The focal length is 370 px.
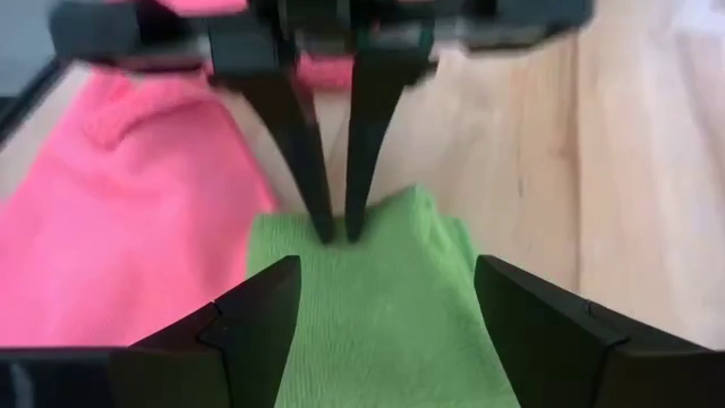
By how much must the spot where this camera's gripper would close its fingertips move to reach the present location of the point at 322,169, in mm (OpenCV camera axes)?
(-26, -34, 42)

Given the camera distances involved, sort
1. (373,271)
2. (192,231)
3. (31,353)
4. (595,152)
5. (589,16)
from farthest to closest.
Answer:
(595,152) → (192,231) → (373,271) → (589,16) → (31,353)

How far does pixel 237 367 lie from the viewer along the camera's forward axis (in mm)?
63

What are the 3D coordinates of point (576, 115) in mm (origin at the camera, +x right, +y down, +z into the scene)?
(133, -56, 223)

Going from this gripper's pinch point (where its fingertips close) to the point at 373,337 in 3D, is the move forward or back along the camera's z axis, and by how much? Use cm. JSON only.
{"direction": "forward", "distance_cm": 4.2}

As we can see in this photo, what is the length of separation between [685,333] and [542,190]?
8.8cm

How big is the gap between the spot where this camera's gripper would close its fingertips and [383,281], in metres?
0.050

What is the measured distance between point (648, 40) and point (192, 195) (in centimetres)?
31.3

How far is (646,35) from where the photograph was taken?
0.254 m

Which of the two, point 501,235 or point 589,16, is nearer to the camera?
point 589,16

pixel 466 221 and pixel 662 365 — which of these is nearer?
pixel 662 365

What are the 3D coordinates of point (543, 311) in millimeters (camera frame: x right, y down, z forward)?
(38, 22, 75)

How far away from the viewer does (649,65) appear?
0.789ft

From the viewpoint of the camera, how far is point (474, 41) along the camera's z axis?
14.4 centimetres

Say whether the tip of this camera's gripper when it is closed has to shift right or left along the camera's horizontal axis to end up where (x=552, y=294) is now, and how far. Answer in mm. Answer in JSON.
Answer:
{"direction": "right", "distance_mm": 31}

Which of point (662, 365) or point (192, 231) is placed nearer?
point (662, 365)

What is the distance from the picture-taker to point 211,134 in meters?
0.208

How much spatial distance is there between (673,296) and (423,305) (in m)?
0.123

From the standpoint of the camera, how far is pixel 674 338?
63 mm

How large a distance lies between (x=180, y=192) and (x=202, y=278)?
0.049 metres

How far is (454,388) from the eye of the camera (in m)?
0.137

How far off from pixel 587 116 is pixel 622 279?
10.2 centimetres

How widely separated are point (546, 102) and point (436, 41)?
0.125 metres

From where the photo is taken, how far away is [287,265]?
0.096 metres

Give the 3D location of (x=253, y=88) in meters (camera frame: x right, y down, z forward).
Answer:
(-0.038, -0.042, 0.132)

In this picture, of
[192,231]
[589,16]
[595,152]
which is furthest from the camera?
[595,152]

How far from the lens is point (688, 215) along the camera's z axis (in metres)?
0.190
